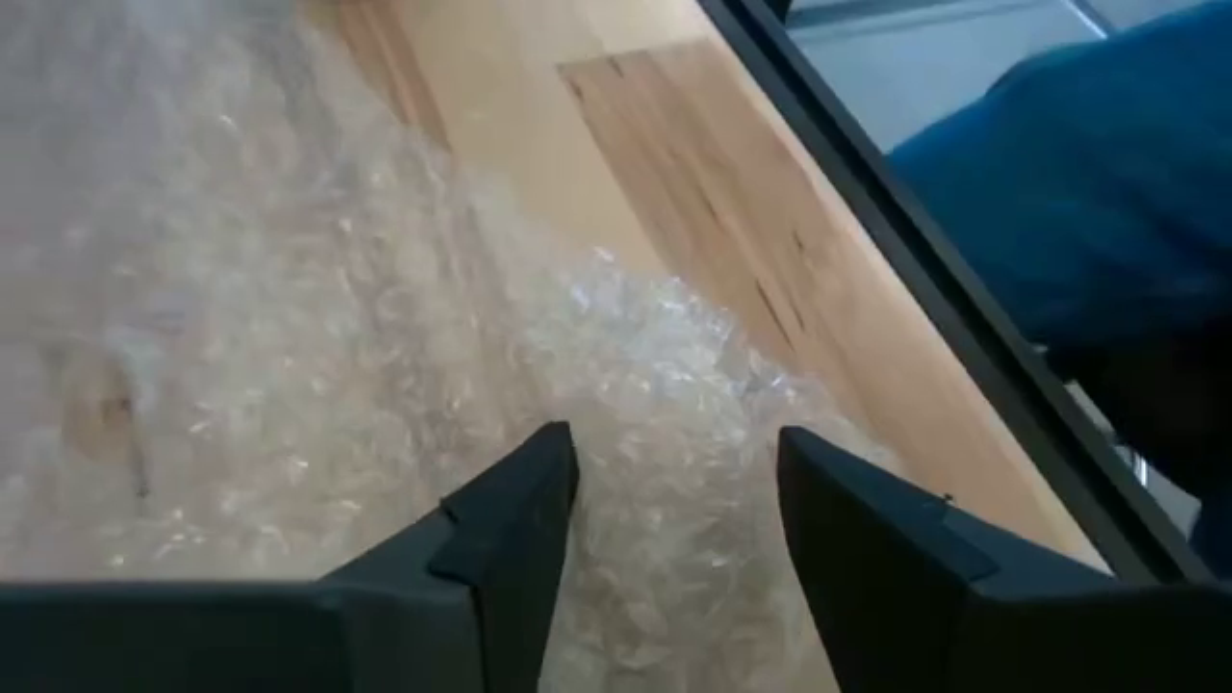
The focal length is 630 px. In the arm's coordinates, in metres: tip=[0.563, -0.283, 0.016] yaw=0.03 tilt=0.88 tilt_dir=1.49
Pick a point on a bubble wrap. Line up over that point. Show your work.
Bubble wrap: pixel (655, 416)
Where the gripper would land: (670, 473)
Error right in the picture ~ -0.003 m
Error up in the picture ~ 0.011 m
Picture right, in the arm's axes = (cos(yaw), sin(yaw)) = (cos(0.03), sin(0.03)) = (1.000, 0.030)
Picture up, in the arm's axes = (-sin(yaw), cos(yaw)) = (-0.030, 1.000)
Move = error right * picture right + error up * picture up = -0.003 * (1.000, 0.030) + 0.011 * (-0.030, 1.000) = (-0.003, 0.011) m
New position = tip + move = (0.563, -0.283) + (-0.003, 0.011) = (0.560, -0.272) m
Length of the move = sqrt((-0.003)**2 + 0.011**2) = 0.011 m
Already lined up (within 0.02 m)? 0.011 < 0.02, so yes
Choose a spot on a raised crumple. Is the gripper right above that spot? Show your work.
Raised crumple: pixel (645, 366)
Where the gripper would land: (670, 473)
Error right in the picture ~ -0.004 m
Error up in the picture ~ 0.022 m
Picture right, in the arm's axes = (cos(yaw), sin(yaw)) = (cos(0.03), sin(0.03)) = (1.000, 0.030)
Picture up, in the arm's axes = (-sin(yaw), cos(yaw)) = (-0.030, 1.000)
Move = error right * picture right + error up * picture up = -0.004 * (1.000, 0.030) + 0.022 * (-0.030, 1.000) = (-0.005, 0.022) m
New position = tip + move = (0.563, -0.283) + (-0.005, 0.022) = (0.558, -0.261) m
Length of the move = sqrt((-0.005)**2 + 0.022**2) = 0.023 m
Lined up (within 0.02 m)? 0.023 >= 0.02, so no
